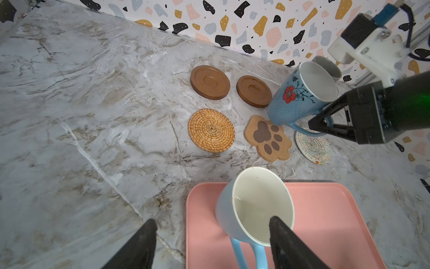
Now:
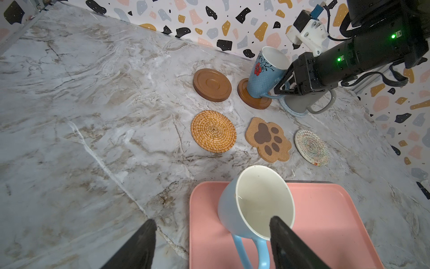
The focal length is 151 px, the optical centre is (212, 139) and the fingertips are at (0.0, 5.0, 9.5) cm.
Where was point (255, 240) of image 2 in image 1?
[253, 245]
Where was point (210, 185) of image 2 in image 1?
[208, 186]
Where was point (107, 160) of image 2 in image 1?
[101, 162]
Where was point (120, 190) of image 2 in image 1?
[115, 192]
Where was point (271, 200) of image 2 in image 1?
[270, 201]
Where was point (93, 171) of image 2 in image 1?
[87, 174]
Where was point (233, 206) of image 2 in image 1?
[229, 209]
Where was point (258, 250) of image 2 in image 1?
[256, 255]
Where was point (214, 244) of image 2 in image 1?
[212, 247]
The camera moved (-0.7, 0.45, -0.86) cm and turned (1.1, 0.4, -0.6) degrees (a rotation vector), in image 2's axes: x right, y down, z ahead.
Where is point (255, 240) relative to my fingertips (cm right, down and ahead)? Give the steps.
In image 1: (253, 245)
Lens distortion: small
Without the rotation = (253, 245) rotated by (-1.1, -0.4, 0.6) degrees = (251, 250)
Shift in y = 250 − 240 = 10 px
Pixels from centre = 250 − 139 = 111 px
Depth = (focal length × move down − pixels from centre × move ahead) / shift = (151 × 0.45 − 111 × (-0.86)) / 10 = (67.95 − (-95.46)) / 10 = 163.41 / 10 = 16.3 cm
Right of the camera ≈ 4.7 cm
Down from the camera ≈ 10.1 cm
Offset = (right, down, depth) − fingertips = (4.7, 10.1, 16.3) − (0.0, 5.0, 9.5) = (4.7, 5.1, 6.8) cm
Between the fingers? no
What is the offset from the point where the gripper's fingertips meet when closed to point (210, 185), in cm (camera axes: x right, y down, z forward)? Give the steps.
In image 1: (208, 186)
Lens distortion: small
Without the rotation = (208, 186) rotated by (-1.1, -0.4, 0.6) degrees = (206, 189)
Shift in x = 206 − 210 = -4 px, too small to triangulate
Estimated depth ≈ 27.3 cm
Right of the camera ≈ -0.3 cm
Down from the camera ≈ 7.7 cm
Offset = (right, down, depth) − fingertips = (-0.3, 7.7, 27.3) − (0.0, 5.0, 9.5) = (-0.3, 2.7, 17.8) cm
Between the fingers? no
